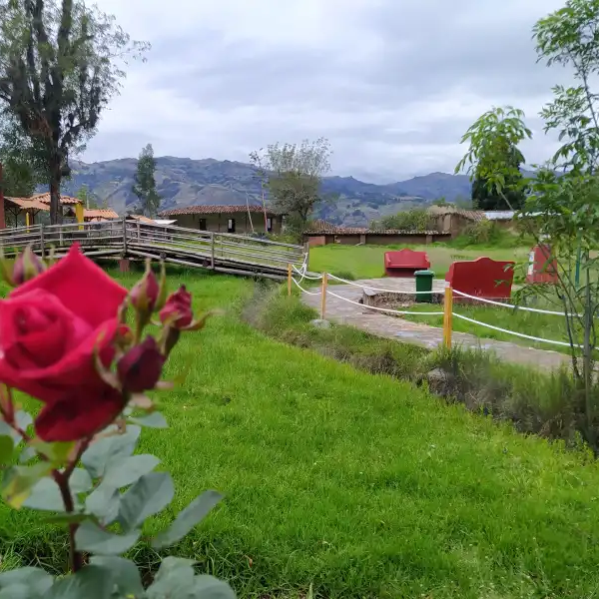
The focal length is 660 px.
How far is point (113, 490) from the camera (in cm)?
39.0
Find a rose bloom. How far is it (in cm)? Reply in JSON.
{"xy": [56, 343], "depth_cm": 32.4}
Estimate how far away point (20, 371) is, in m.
0.324
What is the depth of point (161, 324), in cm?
35.8
